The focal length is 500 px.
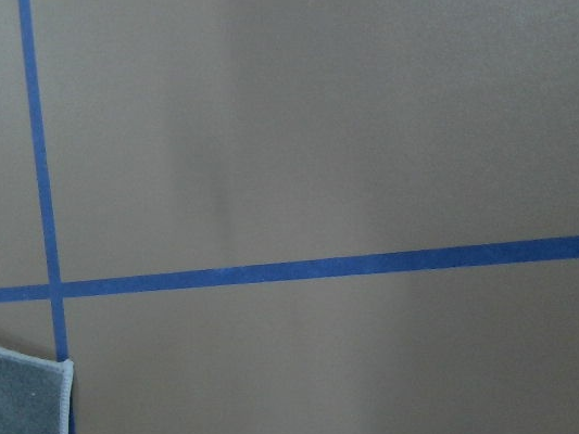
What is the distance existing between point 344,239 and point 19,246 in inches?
9.00

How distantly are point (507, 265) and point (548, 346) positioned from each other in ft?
0.135

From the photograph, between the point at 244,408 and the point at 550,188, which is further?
the point at 244,408

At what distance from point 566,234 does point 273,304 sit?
15.1cm

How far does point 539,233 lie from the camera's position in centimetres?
23.4

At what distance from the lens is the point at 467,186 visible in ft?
0.800

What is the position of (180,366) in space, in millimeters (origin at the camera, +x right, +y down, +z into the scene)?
(-65, 89, 300)

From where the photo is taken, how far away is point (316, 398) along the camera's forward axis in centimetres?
27.3

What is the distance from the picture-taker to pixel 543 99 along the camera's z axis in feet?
0.760

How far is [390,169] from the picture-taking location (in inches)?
10.09

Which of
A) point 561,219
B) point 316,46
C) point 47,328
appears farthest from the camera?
point 47,328

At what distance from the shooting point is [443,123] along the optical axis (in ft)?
0.810

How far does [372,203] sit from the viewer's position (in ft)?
0.853

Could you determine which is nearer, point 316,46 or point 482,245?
point 482,245

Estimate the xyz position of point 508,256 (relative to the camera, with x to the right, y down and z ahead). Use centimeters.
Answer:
(10.4, 1.9, 23.8)

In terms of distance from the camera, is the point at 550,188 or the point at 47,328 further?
the point at 47,328

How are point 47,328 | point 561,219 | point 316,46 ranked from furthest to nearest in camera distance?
point 47,328
point 316,46
point 561,219

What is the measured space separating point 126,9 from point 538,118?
247mm

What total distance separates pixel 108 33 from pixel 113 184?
0.097 m

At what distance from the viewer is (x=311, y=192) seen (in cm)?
27.1

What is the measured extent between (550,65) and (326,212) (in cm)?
12.8

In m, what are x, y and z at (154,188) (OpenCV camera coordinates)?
(-0.082, -0.018, 0.305)

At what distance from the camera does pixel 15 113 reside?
1.125ft
